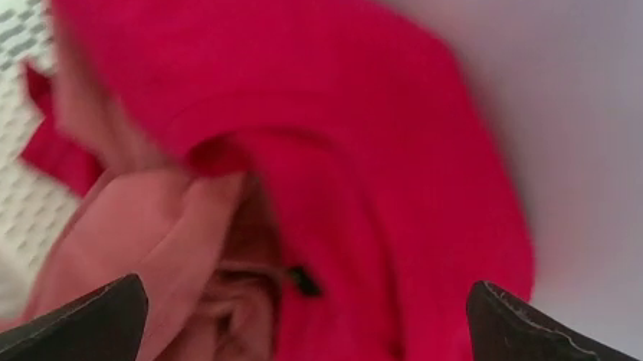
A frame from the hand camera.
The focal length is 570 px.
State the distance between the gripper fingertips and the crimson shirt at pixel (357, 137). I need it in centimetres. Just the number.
9.7

